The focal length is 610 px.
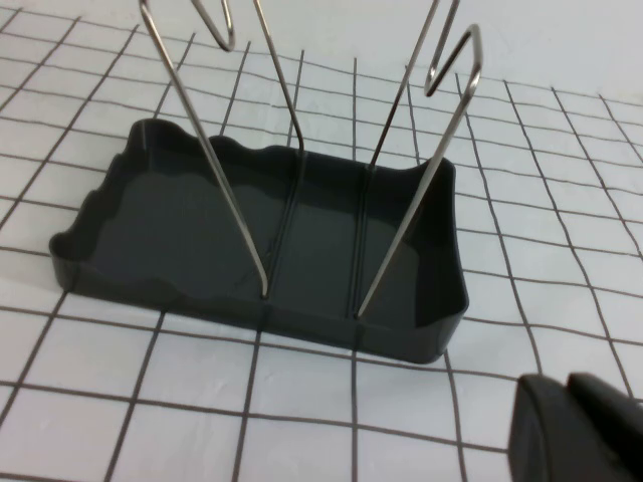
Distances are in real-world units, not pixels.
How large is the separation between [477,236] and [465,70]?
9.84 inches

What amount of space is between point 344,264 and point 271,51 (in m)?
0.261

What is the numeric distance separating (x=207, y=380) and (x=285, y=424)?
0.044 metres

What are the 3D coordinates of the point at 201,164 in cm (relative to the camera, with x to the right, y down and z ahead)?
(-8.1, -6.1, 41.6)

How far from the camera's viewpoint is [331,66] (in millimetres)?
561

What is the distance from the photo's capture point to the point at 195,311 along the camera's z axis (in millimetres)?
319

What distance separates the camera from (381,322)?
341 mm

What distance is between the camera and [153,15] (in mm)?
558

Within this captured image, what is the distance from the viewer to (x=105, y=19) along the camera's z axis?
0.548 metres

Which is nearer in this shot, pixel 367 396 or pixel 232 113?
pixel 367 396

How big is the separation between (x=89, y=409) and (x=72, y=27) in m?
0.384

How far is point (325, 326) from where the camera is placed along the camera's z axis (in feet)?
1.032

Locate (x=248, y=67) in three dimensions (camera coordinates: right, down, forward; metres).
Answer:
(-0.062, -0.162, 0.532)

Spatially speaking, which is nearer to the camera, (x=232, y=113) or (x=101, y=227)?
(x=101, y=227)

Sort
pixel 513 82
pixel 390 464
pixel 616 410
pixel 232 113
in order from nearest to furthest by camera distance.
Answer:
1. pixel 616 410
2. pixel 390 464
3. pixel 232 113
4. pixel 513 82

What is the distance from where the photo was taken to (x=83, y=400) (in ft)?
0.908

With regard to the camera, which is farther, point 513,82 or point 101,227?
point 513,82

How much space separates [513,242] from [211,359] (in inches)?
8.95

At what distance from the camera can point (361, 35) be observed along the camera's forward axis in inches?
22.23

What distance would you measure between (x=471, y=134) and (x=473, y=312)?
21.0 centimetres

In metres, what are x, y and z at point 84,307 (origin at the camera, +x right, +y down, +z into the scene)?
(-0.120, 0.028, 0.313)

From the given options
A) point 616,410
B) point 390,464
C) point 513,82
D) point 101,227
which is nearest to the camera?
point 616,410

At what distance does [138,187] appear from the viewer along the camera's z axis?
1.271 feet
